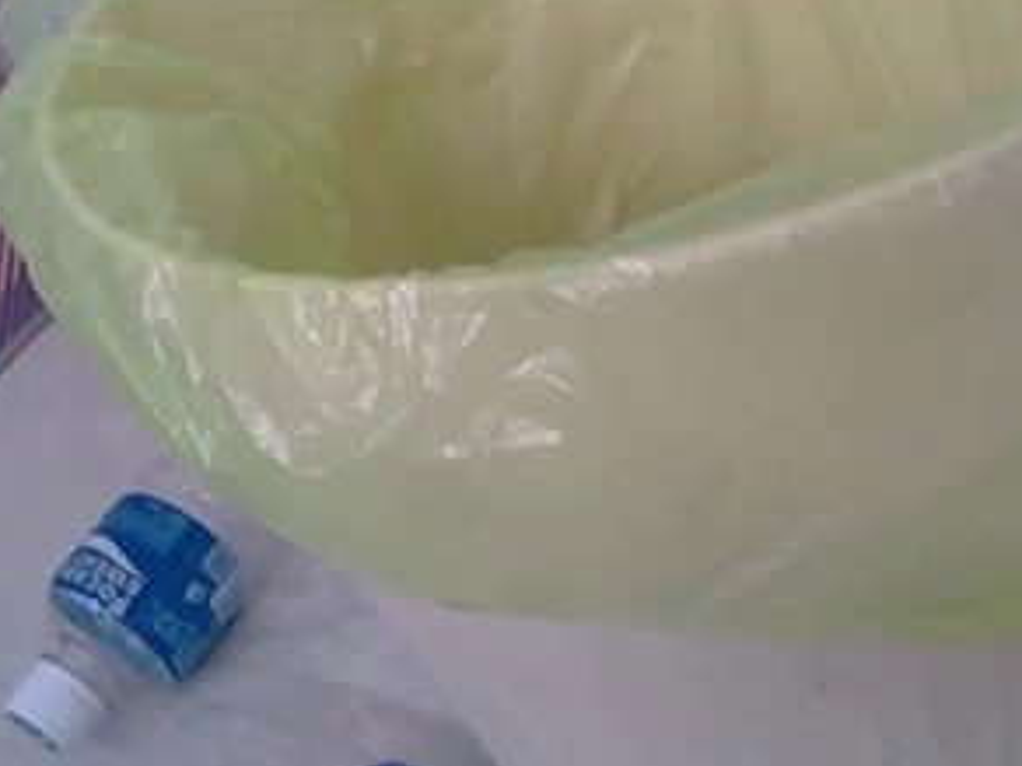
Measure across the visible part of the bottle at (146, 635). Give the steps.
Real size ≈ 6.2 cm
Opposite edges: (65, 566), (190, 673)
Size in the image = √((190 − 65)² + (673 − 566)²) = 165 px
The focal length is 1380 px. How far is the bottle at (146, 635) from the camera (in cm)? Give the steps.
Depth = focal length × real size / size in the image = 1380 × 6.2 / 165 = 51.9 cm
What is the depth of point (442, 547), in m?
0.189
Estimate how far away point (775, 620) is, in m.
0.197
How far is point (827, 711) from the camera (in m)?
0.227
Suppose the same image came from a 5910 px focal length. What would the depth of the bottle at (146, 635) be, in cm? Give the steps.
Depth = focal length × real size / size in the image = 5910 × 6.2 / 165 = 222.1 cm
